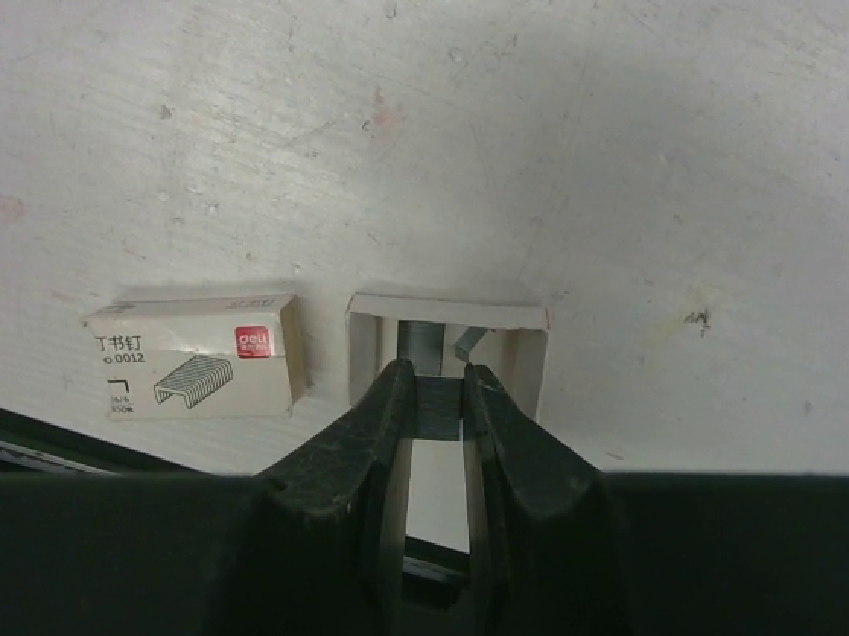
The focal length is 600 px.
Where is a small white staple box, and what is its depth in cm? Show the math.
Pixel: (204, 358)
Edge pixels: (104, 363), (302, 354)
Apparent span = √((302 − 104)² + (363 − 354)²) = 198 px
Real span ≈ 5.0 cm
Distance = focal length × real span ÷ apparent span = 600 × 5.0 ÷ 198 = 15.2 cm
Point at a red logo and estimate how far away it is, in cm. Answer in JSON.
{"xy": [251, 338], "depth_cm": 15.1}
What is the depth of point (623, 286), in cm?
16.0
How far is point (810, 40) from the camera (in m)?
0.13
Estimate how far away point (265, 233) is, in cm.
15.6
